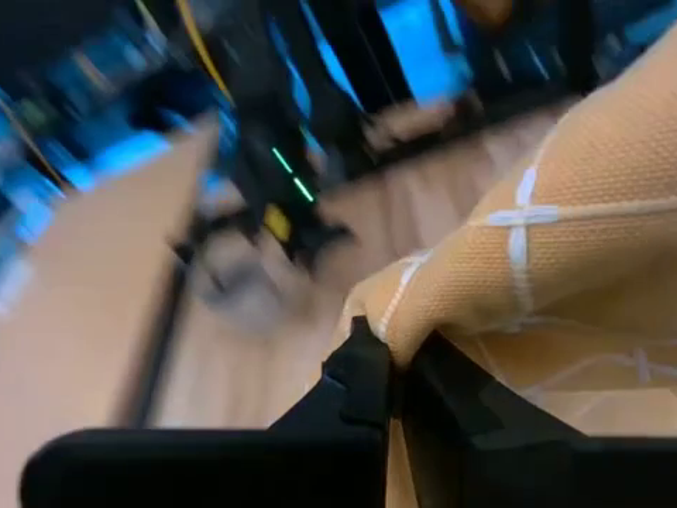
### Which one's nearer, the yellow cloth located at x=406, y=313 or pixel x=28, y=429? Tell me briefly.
The yellow cloth located at x=406, y=313.

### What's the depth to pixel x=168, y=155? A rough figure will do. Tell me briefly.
1265 millimetres, roughly.

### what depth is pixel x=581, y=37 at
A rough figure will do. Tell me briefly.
650 millimetres or so.

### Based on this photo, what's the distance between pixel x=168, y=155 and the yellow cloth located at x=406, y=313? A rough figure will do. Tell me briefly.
About 1304 millimetres.

